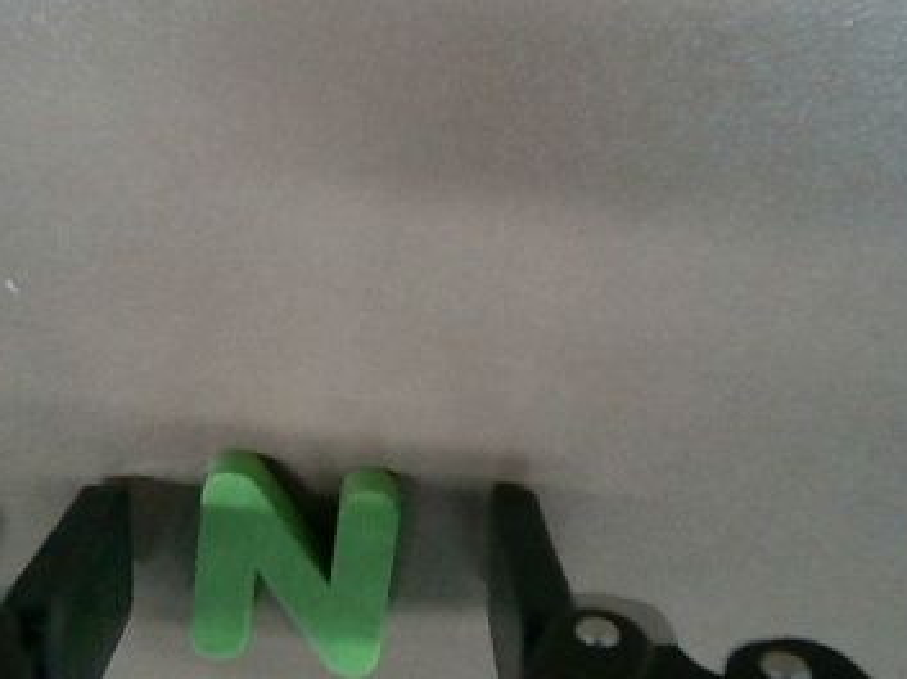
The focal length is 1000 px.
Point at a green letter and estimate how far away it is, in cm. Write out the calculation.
Location: (253, 533)
Edge pixels: (199, 549), (390, 577)
Size in pixels = sqrt((390 - 199)^2 + (577 - 549)^2) = 193 px
Real size: about 2.9 cm
Depth = focal length * real size / size in pixels = 1000 * 2.9 / 193 = 15.0 cm
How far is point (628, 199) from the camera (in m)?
0.14
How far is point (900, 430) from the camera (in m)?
0.15
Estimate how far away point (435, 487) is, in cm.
15.4
